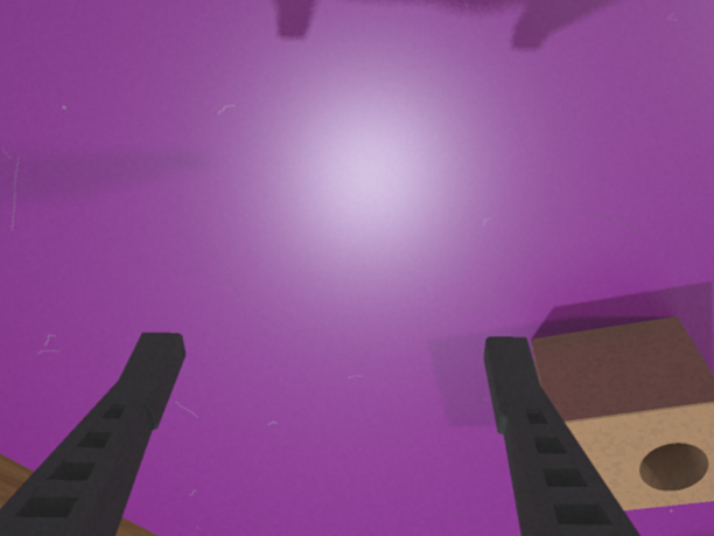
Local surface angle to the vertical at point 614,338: 0°
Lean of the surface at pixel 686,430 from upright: 90°
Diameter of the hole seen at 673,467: 25 mm
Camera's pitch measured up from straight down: 30°
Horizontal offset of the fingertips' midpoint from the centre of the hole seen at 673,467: 150 mm
